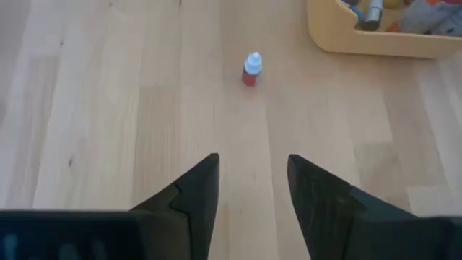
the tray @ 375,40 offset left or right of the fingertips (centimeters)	right by 13.7
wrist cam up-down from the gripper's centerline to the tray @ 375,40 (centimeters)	up by 5.9
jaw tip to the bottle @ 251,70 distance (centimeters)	15.0
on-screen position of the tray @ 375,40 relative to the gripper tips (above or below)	above
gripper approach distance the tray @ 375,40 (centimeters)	15.8
